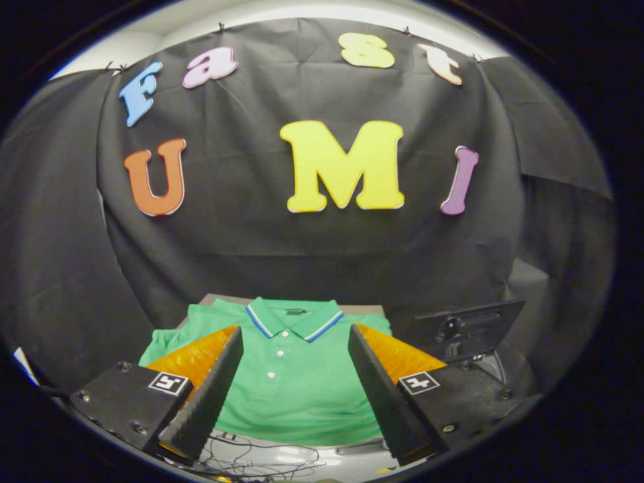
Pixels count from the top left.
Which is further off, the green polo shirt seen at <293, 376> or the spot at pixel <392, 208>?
the spot at pixel <392, 208>
